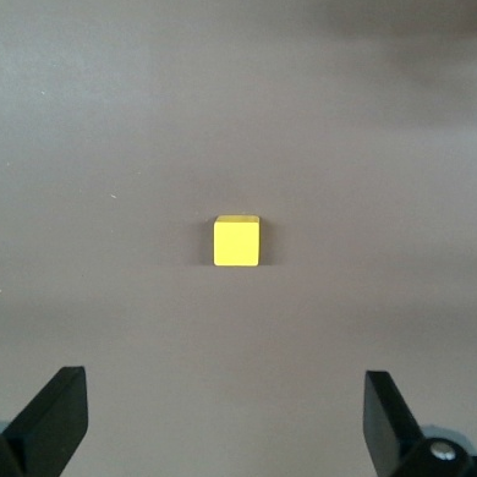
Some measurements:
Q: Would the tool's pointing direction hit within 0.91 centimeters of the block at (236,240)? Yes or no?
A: no
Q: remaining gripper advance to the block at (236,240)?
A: approximately 356 millimeters
